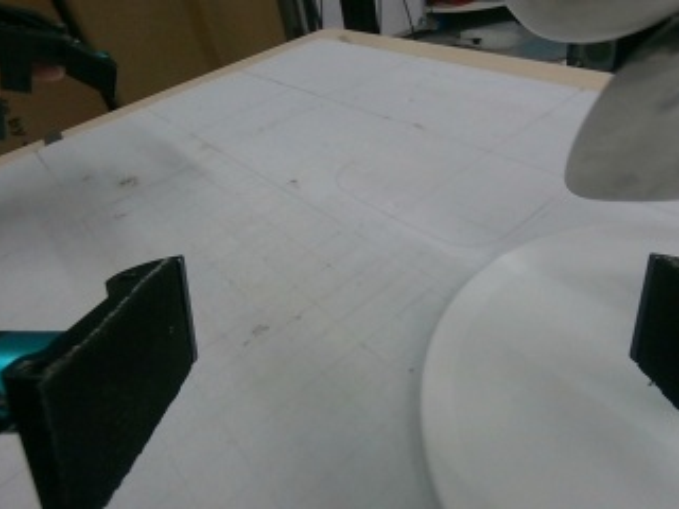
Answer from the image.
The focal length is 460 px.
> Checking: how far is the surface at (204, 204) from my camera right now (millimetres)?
355 millimetres
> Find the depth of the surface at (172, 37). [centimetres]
181.3 centimetres
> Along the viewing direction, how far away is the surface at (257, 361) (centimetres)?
22.9 centimetres
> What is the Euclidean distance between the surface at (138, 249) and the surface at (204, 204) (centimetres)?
5.8 centimetres
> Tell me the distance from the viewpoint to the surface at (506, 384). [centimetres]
17.7 centimetres
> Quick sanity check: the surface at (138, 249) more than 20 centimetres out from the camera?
Yep
